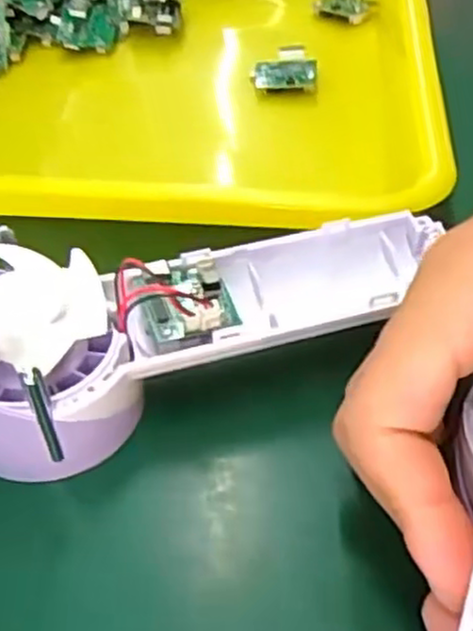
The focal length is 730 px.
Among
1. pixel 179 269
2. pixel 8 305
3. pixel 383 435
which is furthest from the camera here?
pixel 179 269

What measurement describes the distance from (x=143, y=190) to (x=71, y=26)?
163 millimetres

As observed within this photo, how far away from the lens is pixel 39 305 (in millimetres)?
212

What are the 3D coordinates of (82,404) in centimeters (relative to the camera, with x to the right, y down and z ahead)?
(-4.4, 2.5, 20.7)

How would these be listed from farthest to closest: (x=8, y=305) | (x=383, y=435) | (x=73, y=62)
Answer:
1. (x=73, y=62)
2. (x=8, y=305)
3. (x=383, y=435)

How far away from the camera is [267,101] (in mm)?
365

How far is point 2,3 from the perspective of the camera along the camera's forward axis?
40.1cm

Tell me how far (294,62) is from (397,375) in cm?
25.3

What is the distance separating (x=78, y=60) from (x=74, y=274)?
21.8 centimetres

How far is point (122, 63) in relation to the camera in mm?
401

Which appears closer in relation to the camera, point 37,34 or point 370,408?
point 370,408

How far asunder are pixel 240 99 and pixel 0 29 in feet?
0.428

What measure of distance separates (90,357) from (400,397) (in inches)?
3.92

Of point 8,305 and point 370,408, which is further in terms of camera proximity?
point 8,305

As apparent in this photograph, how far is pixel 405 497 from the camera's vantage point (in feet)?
0.537

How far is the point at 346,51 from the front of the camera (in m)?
0.413

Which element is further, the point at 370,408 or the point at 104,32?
the point at 104,32

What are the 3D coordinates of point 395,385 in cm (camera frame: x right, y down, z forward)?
(3.5, 1.6, 16.4)

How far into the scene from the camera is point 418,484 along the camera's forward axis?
164 millimetres

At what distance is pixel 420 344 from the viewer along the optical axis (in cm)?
16.3

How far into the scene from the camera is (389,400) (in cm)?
16.5

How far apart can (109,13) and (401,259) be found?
0.787ft

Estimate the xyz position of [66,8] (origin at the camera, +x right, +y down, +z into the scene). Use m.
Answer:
(-0.090, -0.161, 0.394)
